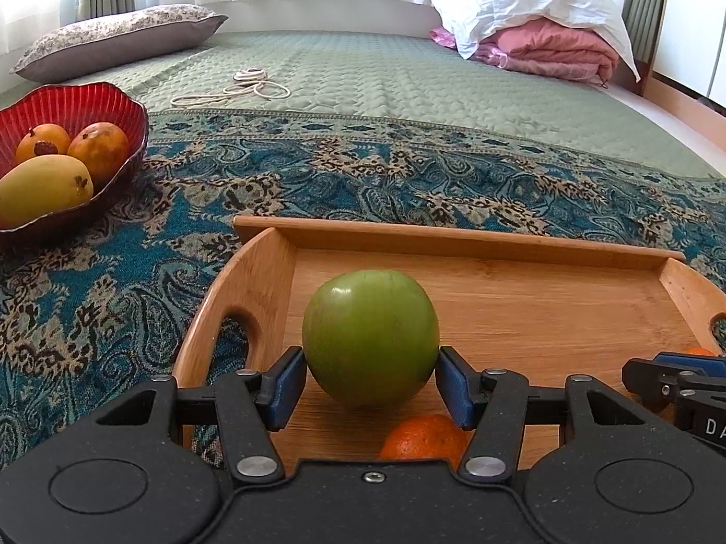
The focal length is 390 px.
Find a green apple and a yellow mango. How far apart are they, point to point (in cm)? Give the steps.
Green apple: at (371, 327), depth ≈ 12.6 cm
Yellow mango: at (49, 183), depth ≈ 22.3 cm
Gap across the image ≈ 26.6 cm
Depth gap = 22.3 − 12.6 = 9.7 cm
Distance = √(gap across the image² + depth gap²) = √(26.6² + 9.7²) = 28.3 cm
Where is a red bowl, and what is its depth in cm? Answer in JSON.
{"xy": [60, 98], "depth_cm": 30.1}
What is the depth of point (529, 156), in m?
0.44
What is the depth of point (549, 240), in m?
0.26
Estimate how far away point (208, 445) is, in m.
0.14
